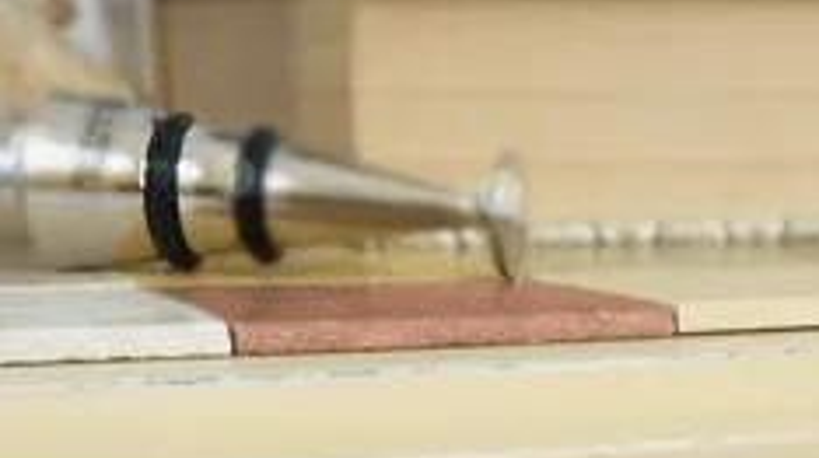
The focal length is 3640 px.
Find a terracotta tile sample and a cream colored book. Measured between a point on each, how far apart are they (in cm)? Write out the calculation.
Terracotta tile sample: at (421, 316), depth: about 50.7 cm
Cream colored book: at (792, 82), depth: about 66.8 cm
Offset across the image: about 8.0 cm
Depth offset = 66.8 - 50.7 = 16.1 cm
Total distance = sqrt(offset across the image^2 + depth offset^2) = sqrt(8.0^2 + 16.1^2) = 18.0 cm
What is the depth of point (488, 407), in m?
0.48
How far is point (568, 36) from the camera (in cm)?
64.5
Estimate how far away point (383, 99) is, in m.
0.63
